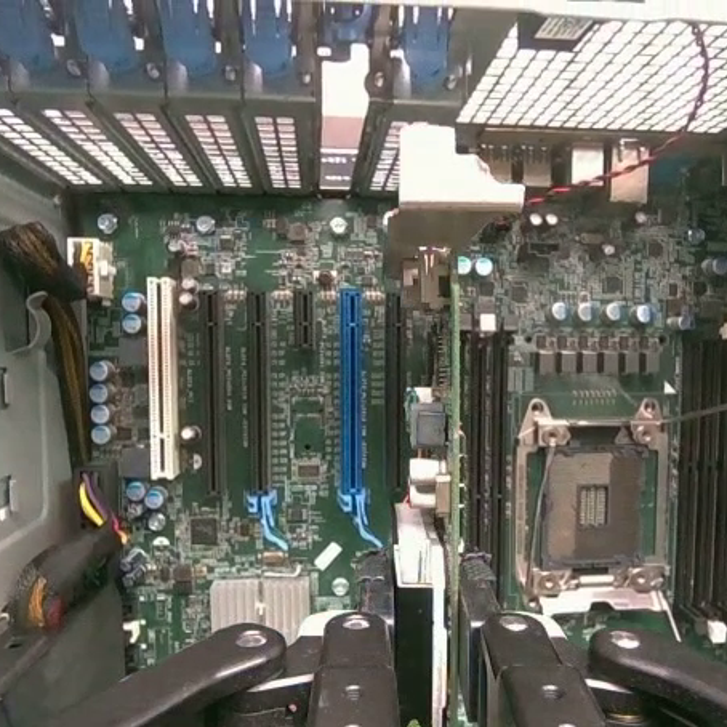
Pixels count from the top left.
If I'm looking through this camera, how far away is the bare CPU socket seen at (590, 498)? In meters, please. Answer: 0.302 m
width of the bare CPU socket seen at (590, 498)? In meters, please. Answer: 0.048 m
